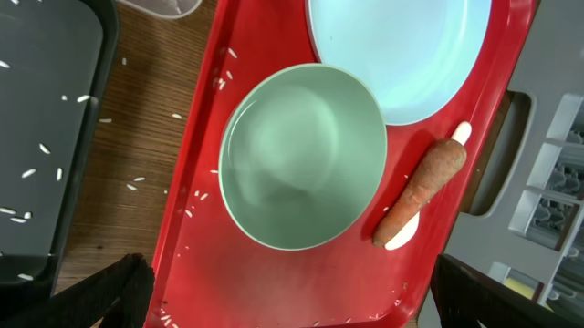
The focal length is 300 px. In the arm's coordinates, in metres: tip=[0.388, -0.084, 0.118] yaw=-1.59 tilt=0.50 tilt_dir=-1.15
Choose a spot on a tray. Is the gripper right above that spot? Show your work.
Tray: pixel (232, 283)
Going straight down, the gripper lands at: (222, 187)
Error right in the image ≈ 0.013 m
Error up in the image ≈ -0.096 m
Image right, in the arm's axes = (cos(yaw), sin(yaw)) = (cos(-1.59), sin(-1.59)) = (-0.019, -1.000)
Image up, in the arm's axes = (-sin(yaw), cos(yaw)) = (1.000, -0.019)
Move = error right * image right + error up * image up = 0.013 * (-0.019, -1.000) + (-0.096) * (1.000, -0.019) = (-0.096, -0.011) m
New position = tip + move = (0.388, -0.084) + (-0.096, -0.011) = (0.292, -0.095) m
Length of the move = sqrt((-0.096)^2 + (-0.011)^2) = 0.097 m
Lined up (within 0.02 m)? 0.097 >= 0.02, so no
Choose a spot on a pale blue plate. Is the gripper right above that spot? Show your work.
Pale blue plate: pixel (404, 42)
Going straight down, the gripper lands at: (222, 187)
Error right in the image ≈ 0.166 m
Error up in the image ≈ 0.097 m
Image right, in the arm's axes = (cos(yaw), sin(yaw)) = (cos(-1.59), sin(-1.59)) = (-0.019, -1.000)
Image up, in the arm's axes = (-sin(yaw), cos(yaw)) = (1.000, -0.019)
Move = error right * image right + error up * image up = 0.166 * (-0.019, -1.000) + 0.097 * (1.000, -0.019) = (0.094, -0.168) m
New position = tip + move = (0.388, -0.084) + (0.094, -0.168) = (0.482, -0.252) m
Length of the move = sqrt(0.094^2 + (-0.168)^2) = 0.193 m
Lined up (within 0.02 m)? 0.193 >= 0.02, so no
